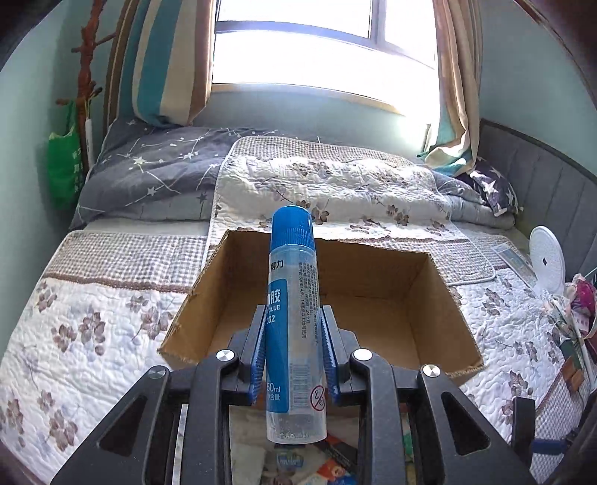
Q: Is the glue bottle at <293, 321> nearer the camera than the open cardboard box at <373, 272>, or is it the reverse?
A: glue bottle
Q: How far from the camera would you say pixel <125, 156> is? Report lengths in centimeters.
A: 61.7
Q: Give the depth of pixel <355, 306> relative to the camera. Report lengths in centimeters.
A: 38.6
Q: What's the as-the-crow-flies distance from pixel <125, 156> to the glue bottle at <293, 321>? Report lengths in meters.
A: 0.881
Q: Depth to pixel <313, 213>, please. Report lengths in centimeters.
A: 64.9
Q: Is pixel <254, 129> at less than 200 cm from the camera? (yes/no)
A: Yes
